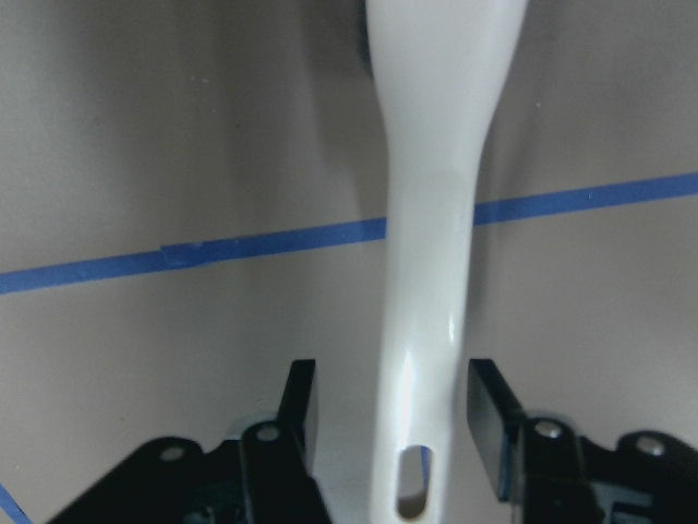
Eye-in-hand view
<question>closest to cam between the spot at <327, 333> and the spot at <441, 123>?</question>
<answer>The spot at <441, 123>.</answer>
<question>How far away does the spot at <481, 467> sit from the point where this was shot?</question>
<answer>290 mm.</answer>
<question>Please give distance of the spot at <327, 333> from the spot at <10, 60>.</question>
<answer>155 mm.</answer>
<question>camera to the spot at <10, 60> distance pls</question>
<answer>164 mm.</answer>
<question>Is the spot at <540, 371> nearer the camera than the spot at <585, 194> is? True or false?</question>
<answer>False.</answer>
